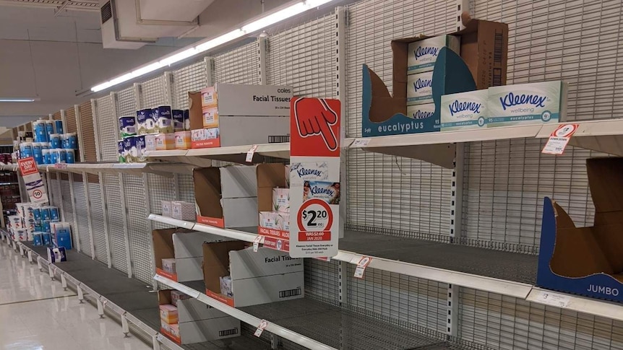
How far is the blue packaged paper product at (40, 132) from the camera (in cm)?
643.8
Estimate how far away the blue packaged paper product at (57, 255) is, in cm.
603.5
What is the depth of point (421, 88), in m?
1.562
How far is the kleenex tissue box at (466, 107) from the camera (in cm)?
129.8
